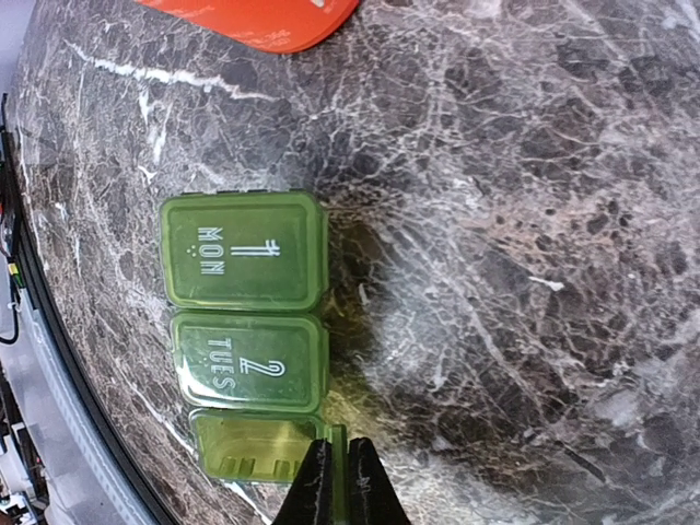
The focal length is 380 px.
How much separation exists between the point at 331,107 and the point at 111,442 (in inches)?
11.16

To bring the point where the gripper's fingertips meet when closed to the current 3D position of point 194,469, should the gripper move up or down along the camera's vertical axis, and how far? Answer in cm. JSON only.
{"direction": "down", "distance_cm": 5.8}

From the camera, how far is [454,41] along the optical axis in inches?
3.28

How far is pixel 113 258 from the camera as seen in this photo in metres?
0.183

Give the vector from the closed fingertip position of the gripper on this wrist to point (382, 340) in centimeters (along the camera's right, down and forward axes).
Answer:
(1.2, -3.0, 1.1)

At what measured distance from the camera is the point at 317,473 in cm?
7.4

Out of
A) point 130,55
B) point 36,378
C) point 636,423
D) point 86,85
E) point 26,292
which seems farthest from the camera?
point 36,378

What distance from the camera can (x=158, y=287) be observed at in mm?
160

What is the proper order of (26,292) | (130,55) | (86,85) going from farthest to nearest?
(26,292)
(86,85)
(130,55)

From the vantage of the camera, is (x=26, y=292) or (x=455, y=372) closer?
(x=455, y=372)

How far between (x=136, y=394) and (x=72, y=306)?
0.328ft

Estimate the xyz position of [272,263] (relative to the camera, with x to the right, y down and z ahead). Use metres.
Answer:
(-0.015, 0.000, 0.084)

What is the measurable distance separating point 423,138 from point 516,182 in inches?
1.04

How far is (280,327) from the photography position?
87mm

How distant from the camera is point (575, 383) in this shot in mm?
78

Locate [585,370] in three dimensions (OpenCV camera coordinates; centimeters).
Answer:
(6.1, 2.6, 7.6)

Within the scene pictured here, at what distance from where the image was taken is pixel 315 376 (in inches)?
3.48

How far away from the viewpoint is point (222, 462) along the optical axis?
98 millimetres

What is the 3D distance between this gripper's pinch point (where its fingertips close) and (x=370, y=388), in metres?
0.022

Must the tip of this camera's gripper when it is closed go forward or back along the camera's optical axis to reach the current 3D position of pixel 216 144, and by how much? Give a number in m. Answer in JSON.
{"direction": "forward", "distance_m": 0.037}

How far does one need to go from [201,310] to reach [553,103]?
0.100 m

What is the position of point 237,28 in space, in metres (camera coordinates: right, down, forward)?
(-0.028, -0.064, 0.086)

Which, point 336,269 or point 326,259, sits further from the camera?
point 336,269

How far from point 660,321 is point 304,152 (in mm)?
108

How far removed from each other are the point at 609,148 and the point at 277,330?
3.54 inches

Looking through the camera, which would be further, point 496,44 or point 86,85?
point 86,85

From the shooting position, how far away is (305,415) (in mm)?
91
